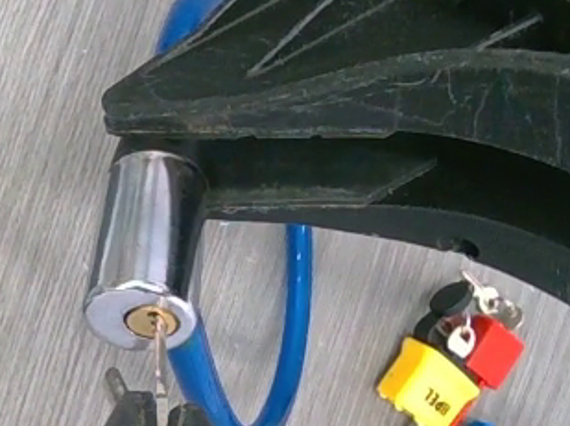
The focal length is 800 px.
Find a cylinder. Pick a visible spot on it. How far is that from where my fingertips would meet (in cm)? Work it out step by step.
Where the fingertips would meet: at (163, 412), depth ≈ 14.9 cm
Cylinder: at (150, 225), depth ≈ 17.0 cm
Forward = object depth − fingertip depth = 17.0 − 14.9 = 2.1 cm
Right of the fingertips ≈ -0.3 cm
Down from the fingertips ≈ -3.7 cm
Total distance = √(forward² + right² + down²) = √(2.1² + (-0.3)² + (-3.7)²) = 4.3 cm
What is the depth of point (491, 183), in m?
0.172
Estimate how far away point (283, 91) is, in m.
0.164
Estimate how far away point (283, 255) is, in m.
0.403
